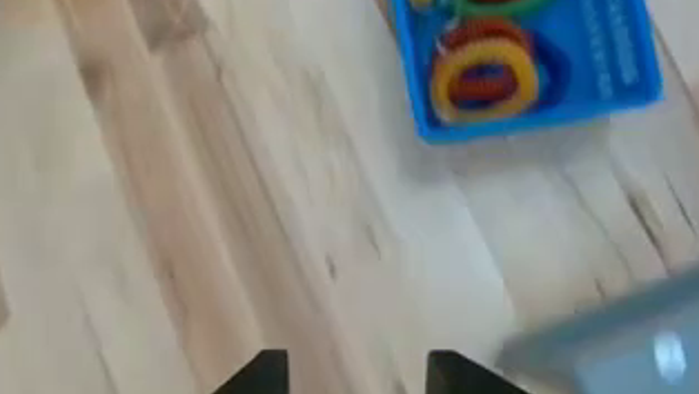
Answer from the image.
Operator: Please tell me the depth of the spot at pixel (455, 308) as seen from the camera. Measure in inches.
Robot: 15.3 inches
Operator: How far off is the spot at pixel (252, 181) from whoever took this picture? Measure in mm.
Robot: 407 millimeters
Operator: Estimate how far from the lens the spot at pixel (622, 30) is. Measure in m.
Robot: 0.373 meters
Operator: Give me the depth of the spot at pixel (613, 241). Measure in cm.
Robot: 39.3 centimeters
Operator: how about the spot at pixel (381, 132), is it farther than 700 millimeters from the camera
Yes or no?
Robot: No
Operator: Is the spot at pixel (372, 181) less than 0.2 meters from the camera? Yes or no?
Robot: No
